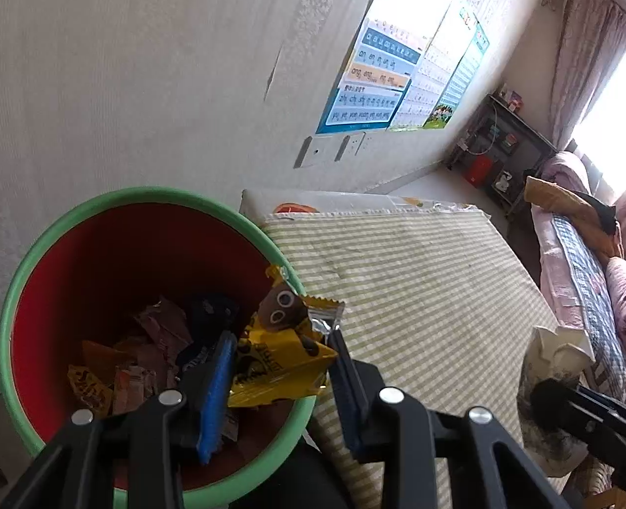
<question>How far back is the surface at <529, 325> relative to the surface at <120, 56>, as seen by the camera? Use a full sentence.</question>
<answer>Along the depth axis, the surface at <529, 325> lies beyond the surface at <120, 56> by 15.9 centimetres.</answer>
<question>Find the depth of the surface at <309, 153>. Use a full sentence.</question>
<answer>The distance between the lens and the surface at <309, 153> is 71.7 centimetres.</answer>
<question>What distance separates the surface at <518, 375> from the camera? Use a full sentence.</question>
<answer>Seen from the camera, the surface at <518, 375> lies at a depth of 31.4 centimetres.</answer>
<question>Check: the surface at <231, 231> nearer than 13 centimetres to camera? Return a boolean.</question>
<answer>False</answer>
